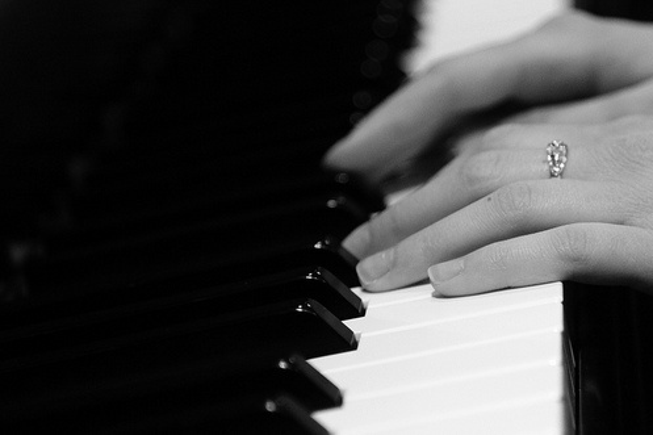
Which is further into the scene, point 130,53 or the white piano key near 447,331? -> point 130,53
What distance is point 371,333 from the camera at? -> 32.0cm
whether point 197,203 is farther from the viewer than point 175,66
(yes/no) -> no
